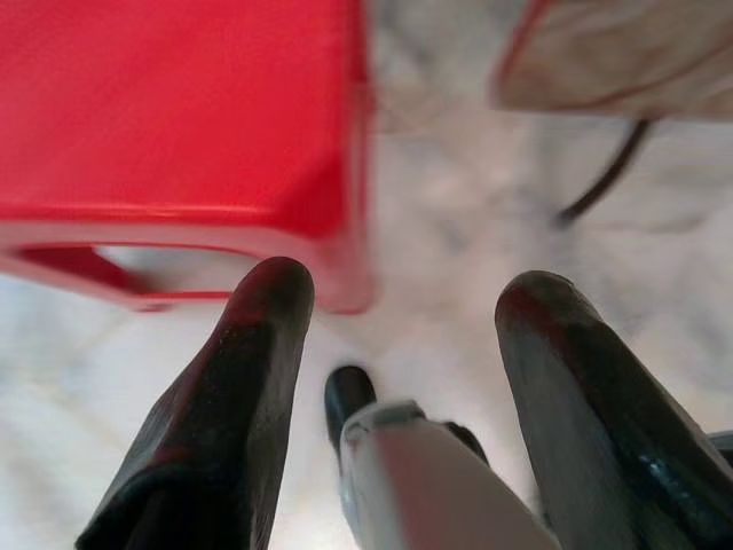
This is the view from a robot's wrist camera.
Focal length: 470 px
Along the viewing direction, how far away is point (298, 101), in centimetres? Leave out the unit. 21.8
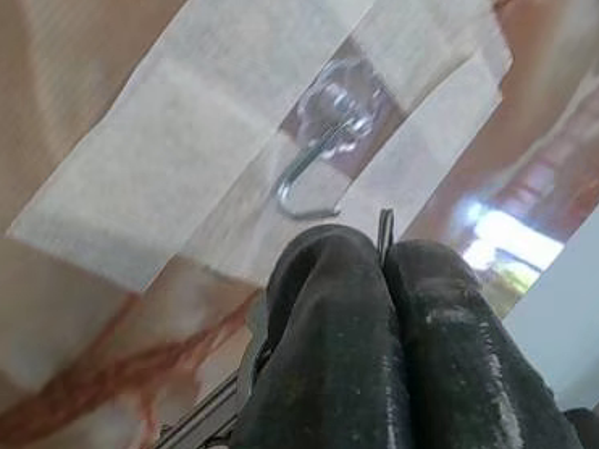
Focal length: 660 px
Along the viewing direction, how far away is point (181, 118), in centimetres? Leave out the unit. 12.1
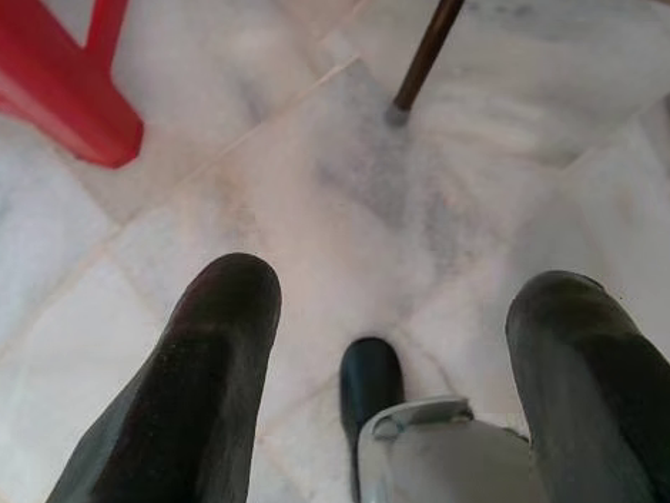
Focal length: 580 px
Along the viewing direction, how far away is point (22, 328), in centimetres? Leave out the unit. 64.4
